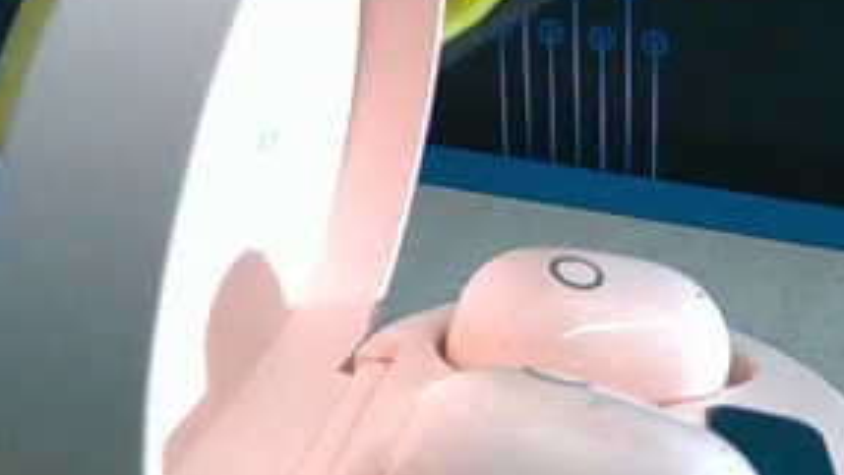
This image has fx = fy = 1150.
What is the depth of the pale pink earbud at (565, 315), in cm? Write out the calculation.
Physical size ≈ 1.9 cm
Opposite edges: (462, 297), (729, 346)
Apparent size = √((729 − 462)² + (346 − 297)²) = 271 px
Distance from the camera = focal length × physical size ÷ apparent size = 1150 × 1.9 ÷ 271 = 8.1 cm
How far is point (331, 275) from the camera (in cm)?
8.7
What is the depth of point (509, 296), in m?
0.081
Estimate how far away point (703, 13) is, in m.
0.720
